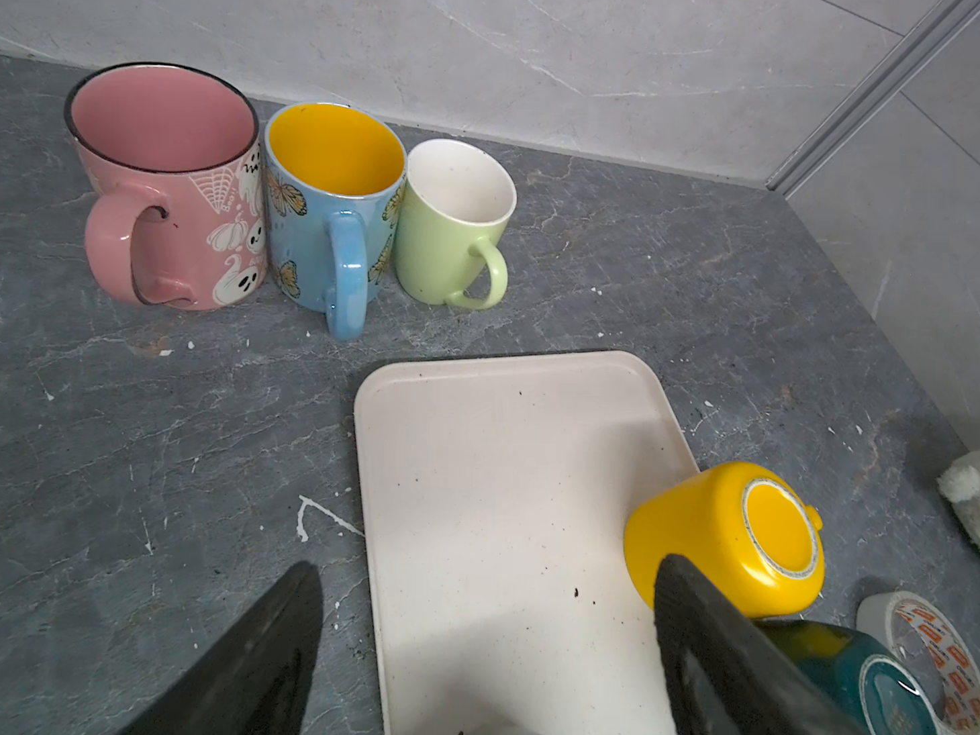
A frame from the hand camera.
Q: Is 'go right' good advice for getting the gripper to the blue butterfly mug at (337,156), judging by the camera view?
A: no
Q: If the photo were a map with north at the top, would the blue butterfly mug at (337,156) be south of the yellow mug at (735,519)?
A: no
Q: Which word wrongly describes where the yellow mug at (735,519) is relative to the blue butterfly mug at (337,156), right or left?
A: left
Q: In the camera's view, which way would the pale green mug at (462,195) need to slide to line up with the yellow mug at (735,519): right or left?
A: right
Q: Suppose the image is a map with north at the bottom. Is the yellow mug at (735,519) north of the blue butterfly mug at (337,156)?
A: yes
